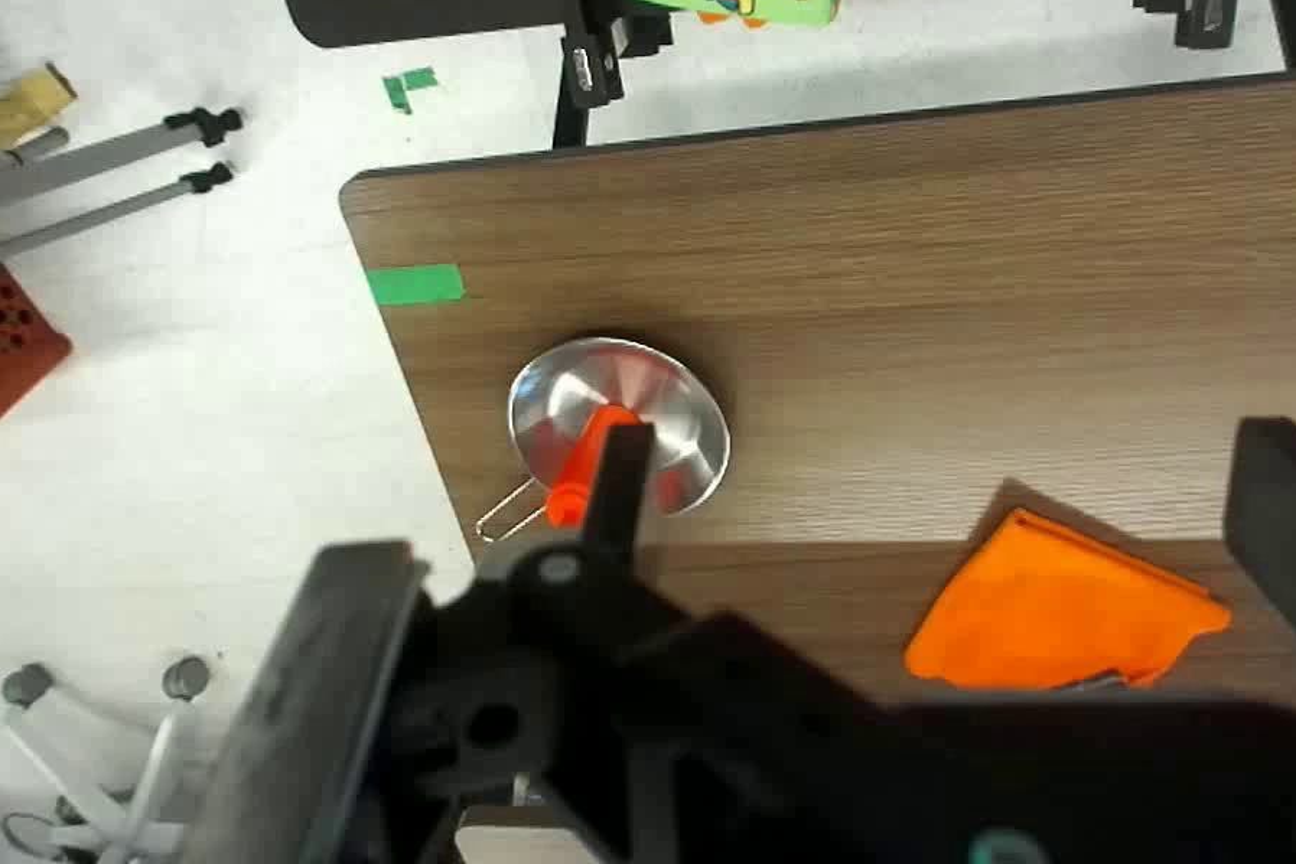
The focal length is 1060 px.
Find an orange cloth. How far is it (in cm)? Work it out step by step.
Location: (1052, 613)
Endpoints: (948, 582), (1160, 676)
Size in the image = sqrt((1160 - 948)^2 + (676 - 582)^2) = 232 px
Actual size: about 15.1 cm
Distance from the camera = focal length * actual size / size in the image = 1060 * 15.1 / 232 = 69.0 cm
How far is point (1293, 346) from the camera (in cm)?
58.0
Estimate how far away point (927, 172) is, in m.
0.56
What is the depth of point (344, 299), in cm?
150.7
